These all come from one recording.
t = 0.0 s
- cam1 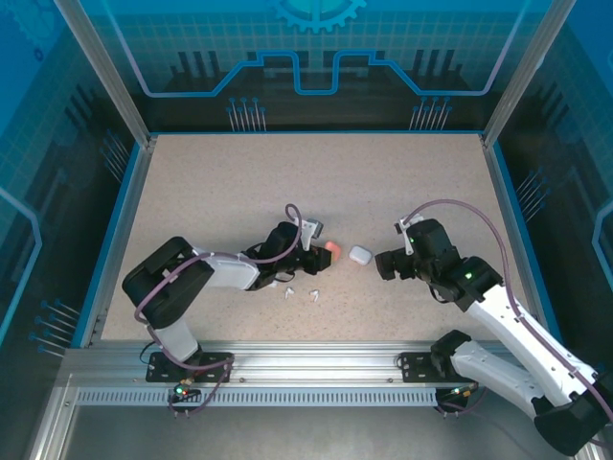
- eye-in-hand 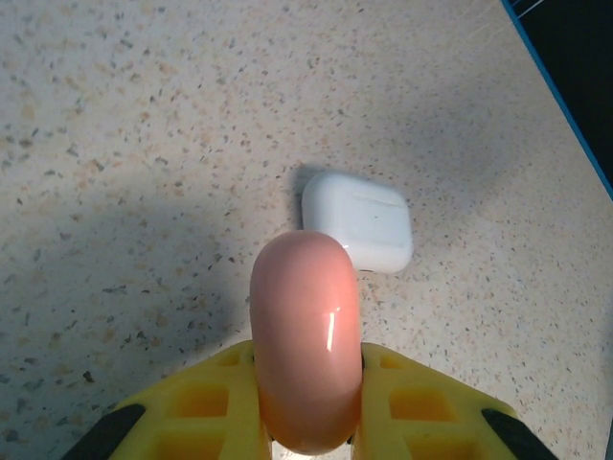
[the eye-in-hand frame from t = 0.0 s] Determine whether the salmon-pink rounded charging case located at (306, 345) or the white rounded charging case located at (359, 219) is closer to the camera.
The salmon-pink rounded charging case.
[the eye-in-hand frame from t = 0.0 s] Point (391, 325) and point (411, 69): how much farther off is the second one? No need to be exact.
4 inches.
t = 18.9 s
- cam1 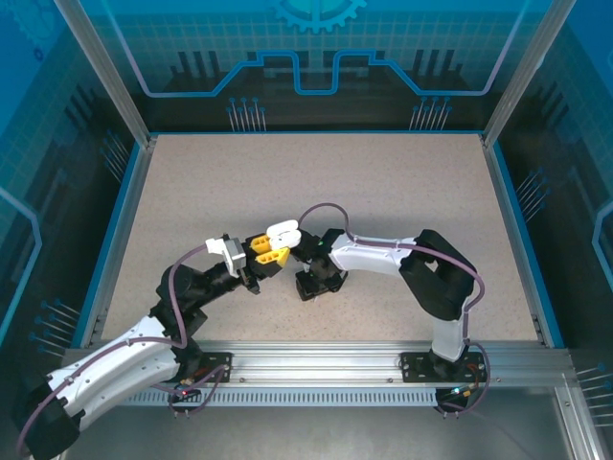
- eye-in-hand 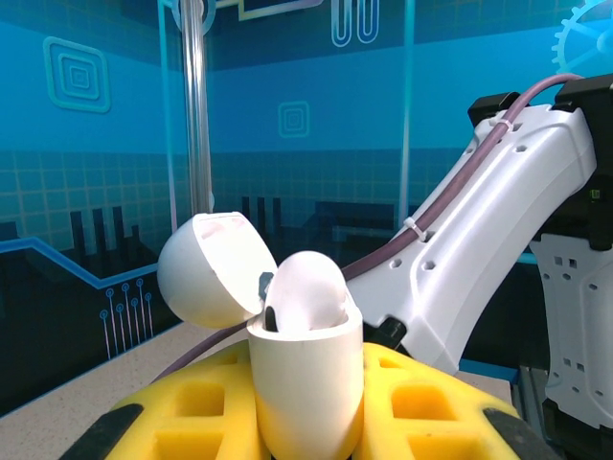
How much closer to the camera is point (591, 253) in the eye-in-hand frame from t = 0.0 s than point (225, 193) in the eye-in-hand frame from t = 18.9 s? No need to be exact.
22 inches.
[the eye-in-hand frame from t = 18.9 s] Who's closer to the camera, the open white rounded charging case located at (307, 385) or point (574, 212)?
The open white rounded charging case located at (307, 385).
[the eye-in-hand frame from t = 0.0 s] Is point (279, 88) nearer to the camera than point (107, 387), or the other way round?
Point (107, 387).
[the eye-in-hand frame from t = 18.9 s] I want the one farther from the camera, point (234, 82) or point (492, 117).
Point (234, 82).
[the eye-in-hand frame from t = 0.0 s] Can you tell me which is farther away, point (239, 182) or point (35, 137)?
Point (239, 182).
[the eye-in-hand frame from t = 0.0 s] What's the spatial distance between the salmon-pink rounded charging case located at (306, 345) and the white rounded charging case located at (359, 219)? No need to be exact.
4 inches.
